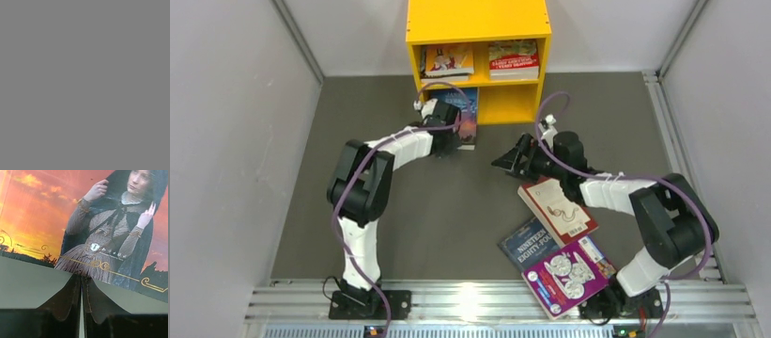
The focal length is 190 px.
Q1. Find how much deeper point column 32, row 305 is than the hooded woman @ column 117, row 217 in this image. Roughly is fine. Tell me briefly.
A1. Around 5 centimeters deeper.

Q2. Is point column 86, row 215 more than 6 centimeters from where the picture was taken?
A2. Yep

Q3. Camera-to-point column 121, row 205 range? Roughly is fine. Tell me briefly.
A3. It's roughly 11 centimeters from the lens.

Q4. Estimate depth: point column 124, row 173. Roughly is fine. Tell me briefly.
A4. 10 centimeters or so.

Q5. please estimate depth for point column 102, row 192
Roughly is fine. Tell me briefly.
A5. Approximately 10 centimeters.

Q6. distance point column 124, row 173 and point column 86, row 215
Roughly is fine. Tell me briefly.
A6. It's about 3 centimeters.

